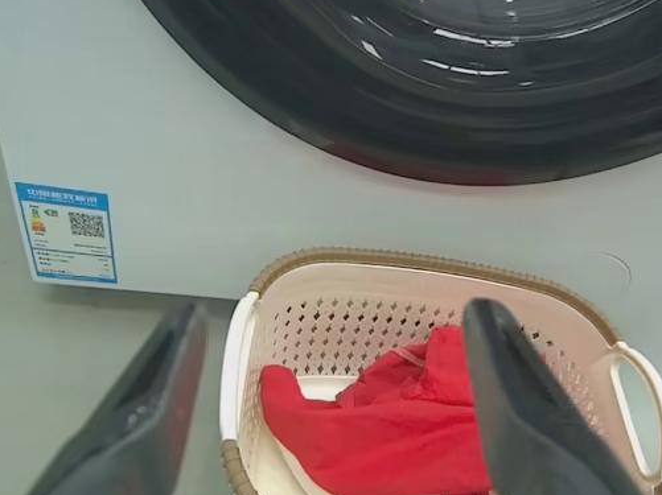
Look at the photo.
How far does the blue-bordered printed label seen at (x=66, y=214) lie from the point of view of this shot? Tell me briefly.
Answer: Around 51.5 cm.
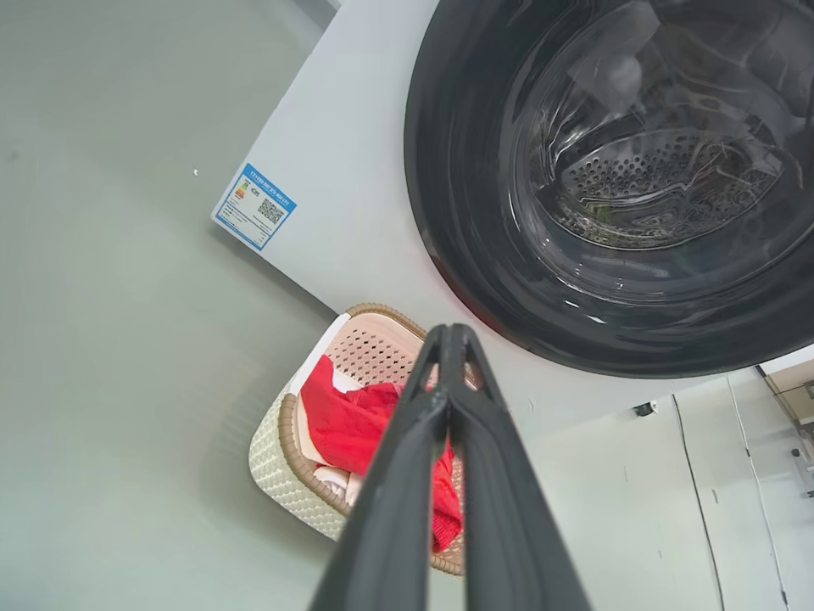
How far does the blue-bordered printed label seen at (x=255, y=210) lie from the point of view of this shot? Tell me briefly.
Answer: Around 50.6 cm.
